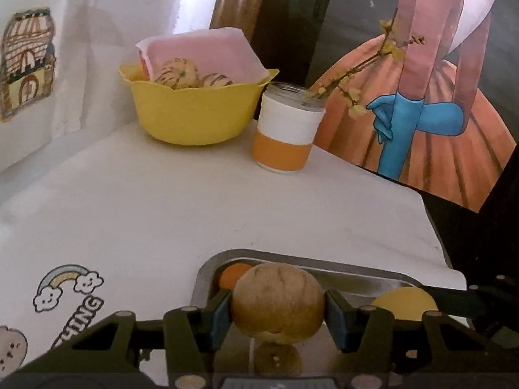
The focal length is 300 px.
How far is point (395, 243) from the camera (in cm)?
33.0
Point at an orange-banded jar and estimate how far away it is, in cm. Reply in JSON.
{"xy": [285, 129], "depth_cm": 35.4}
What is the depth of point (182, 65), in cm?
29.6
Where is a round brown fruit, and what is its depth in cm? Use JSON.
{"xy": [278, 308], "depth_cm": 12.9}
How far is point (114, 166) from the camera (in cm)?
30.7
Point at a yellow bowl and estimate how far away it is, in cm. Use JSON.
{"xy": [194, 108], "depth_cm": 31.9}
